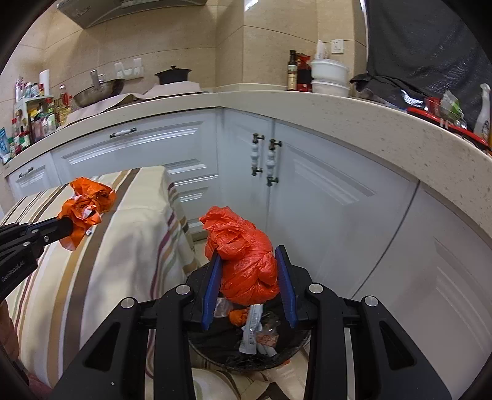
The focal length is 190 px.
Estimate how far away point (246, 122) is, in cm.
54.5
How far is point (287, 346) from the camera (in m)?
0.277
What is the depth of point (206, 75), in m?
1.035
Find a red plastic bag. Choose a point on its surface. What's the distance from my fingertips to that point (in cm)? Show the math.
Where the fingertips would meet: at (250, 259), depth ≈ 12.9 cm
Red plastic bag: at (245, 249), depth ≈ 11.1 cm
Ahead = object depth - fingertip depth = 11.1 - 12.9 = -1.8 cm
Right of the fingertips ≈ -0.3 cm
Down from the fingertips ≈ -1.1 cm
Total distance = √(ahead² + right² + down²) = √((-1.8)² + (-0.3)² + (-1.1)²) = 2.1 cm
